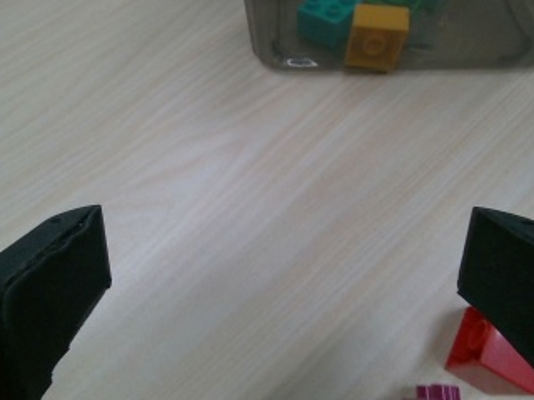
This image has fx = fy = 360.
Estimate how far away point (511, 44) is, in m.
0.21
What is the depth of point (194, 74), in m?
0.25
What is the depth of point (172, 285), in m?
0.18
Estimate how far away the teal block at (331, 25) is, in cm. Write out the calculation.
Actual size ~ 3.0 cm
Opposite edges: (297, 25), (351, 25)
Size in the image = 351 - 297 = 54 px
Distance = focal length * actual size / size in the image = 360 * 3.0 / 54 = 20.0 cm
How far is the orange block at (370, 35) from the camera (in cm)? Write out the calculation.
Actual size ~ 3.2 cm
Opposite edges: (351, 32), (403, 40)
Size in the image = sqrt((403 - 351)**2 + (40 - 32)**2) = 53 px
Distance = focal length * actual size / size in the image = 360 * 3.2 / 53 = 21.7 cm
